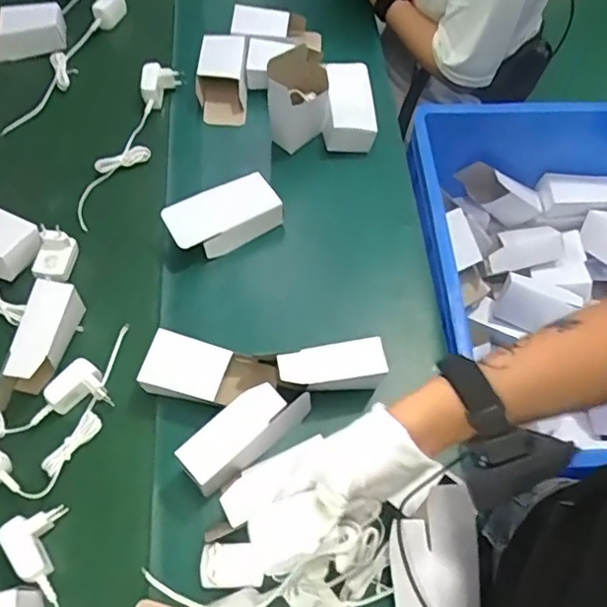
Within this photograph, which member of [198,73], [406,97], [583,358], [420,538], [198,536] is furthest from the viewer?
[406,97]

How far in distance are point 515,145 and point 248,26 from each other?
1.578ft

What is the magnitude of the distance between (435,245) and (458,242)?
0.148 m

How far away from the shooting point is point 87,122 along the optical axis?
0.864 m

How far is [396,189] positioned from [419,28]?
303 millimetres

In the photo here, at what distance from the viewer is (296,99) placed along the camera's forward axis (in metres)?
0.772

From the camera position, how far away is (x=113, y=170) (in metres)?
0.815

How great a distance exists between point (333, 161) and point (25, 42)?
21.42 inches

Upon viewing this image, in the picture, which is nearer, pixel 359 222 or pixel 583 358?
pixel 583 358

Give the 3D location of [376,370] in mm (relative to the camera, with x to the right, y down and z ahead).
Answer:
(79, 71, 614)

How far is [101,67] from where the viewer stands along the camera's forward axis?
0.916 metres

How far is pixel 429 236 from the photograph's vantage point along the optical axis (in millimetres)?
770

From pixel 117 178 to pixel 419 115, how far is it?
1.458 ft

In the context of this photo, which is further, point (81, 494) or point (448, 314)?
point (448, 314)

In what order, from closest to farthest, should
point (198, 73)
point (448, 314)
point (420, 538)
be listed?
point (420, 538) < point (448, 314) < point (198, 73)

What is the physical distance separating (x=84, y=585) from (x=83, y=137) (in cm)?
60.9

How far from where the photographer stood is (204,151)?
84.4 cm

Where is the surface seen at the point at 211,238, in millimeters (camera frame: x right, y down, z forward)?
(-116, -81, 721)

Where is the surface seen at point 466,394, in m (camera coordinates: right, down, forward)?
(0.113, 0.063, 0.395)

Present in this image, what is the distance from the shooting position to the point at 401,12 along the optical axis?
95.0 centimetres

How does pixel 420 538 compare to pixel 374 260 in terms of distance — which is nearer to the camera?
pixel 420 538

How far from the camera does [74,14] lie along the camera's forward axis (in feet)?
3.178

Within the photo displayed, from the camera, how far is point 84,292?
712 mm
